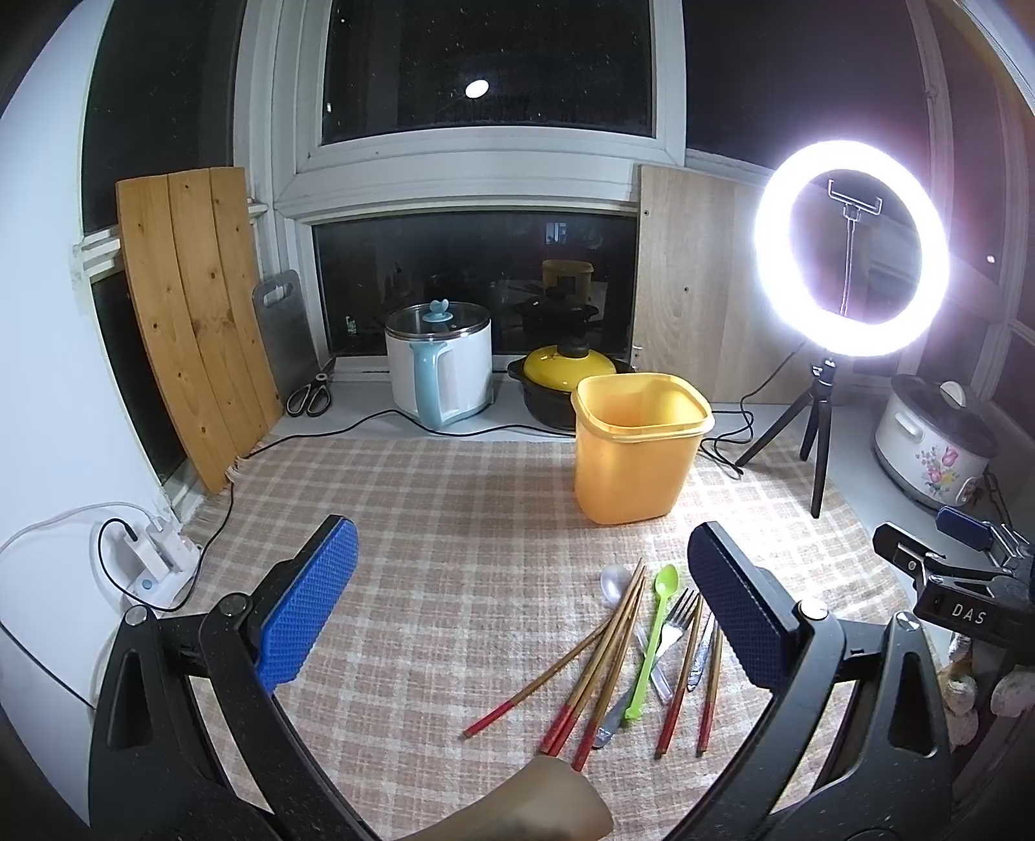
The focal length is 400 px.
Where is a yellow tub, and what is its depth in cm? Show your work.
Pixel: (648, 413)
Opposite edges: (641, 372), (646, 519)
Span in the image = sqrt((646 - 641)**2 + (519 - 372)**2) = 147 px
Real span ~ 17.3 cm
Distance from the camera = focal length * real span / span in the image = 400 * 17.3 / 147 = 47.1 cm
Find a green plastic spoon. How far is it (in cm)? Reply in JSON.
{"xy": [666, 582], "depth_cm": 36.0}
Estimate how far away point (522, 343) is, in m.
0.794
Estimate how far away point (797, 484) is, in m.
0.485
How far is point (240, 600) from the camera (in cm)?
6.4
